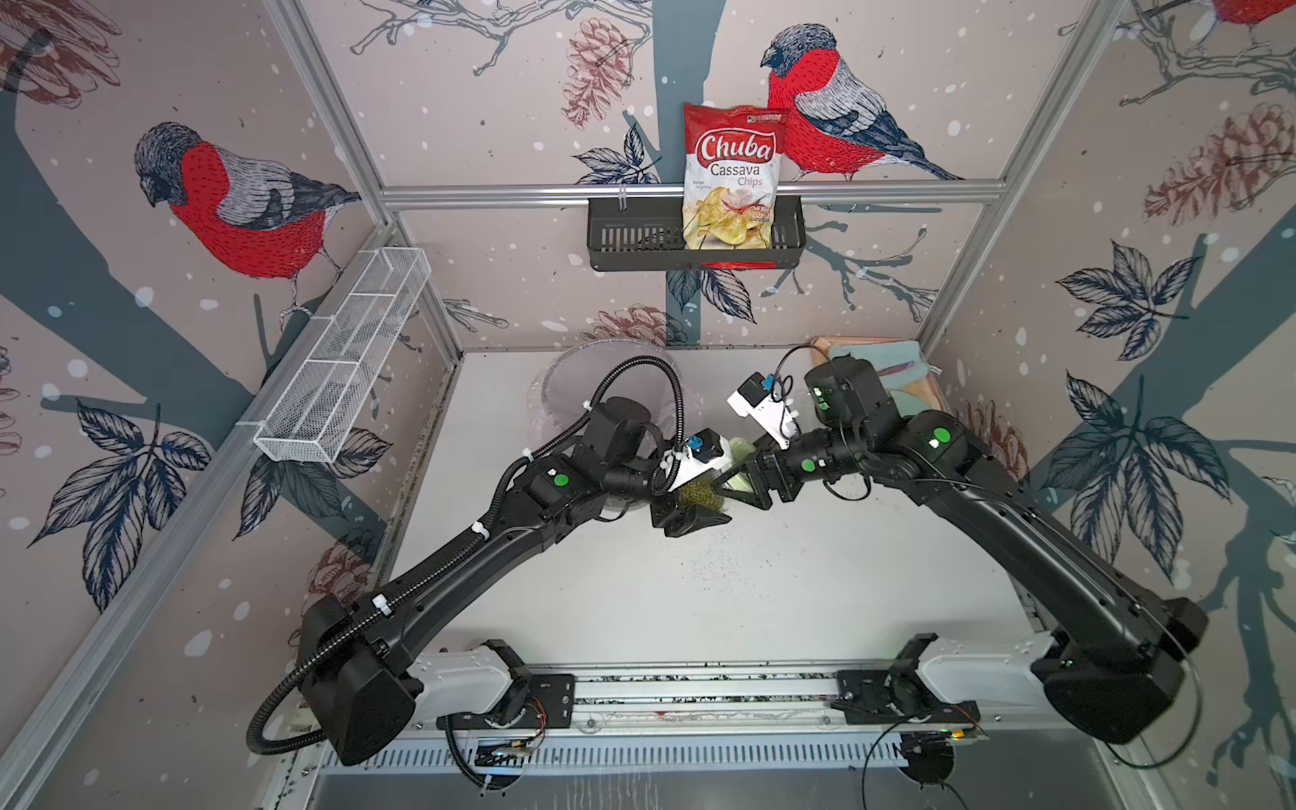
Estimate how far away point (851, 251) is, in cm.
109.7
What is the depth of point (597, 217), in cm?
95.6
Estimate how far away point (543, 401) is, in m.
0.795
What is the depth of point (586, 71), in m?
0.835
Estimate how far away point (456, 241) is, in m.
1.051
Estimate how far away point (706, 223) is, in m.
0.913
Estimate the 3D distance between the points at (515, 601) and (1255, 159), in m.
1.184
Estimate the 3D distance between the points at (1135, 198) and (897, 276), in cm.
45.6
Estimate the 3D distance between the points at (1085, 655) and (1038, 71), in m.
0.898
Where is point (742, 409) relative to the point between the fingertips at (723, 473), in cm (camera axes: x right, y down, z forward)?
1.6, -8.8, -5.8
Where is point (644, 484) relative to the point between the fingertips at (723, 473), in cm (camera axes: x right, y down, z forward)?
-10.4, 0.6, -4.9
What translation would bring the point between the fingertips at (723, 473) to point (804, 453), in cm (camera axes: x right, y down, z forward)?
8.1, -3.8, -9.0
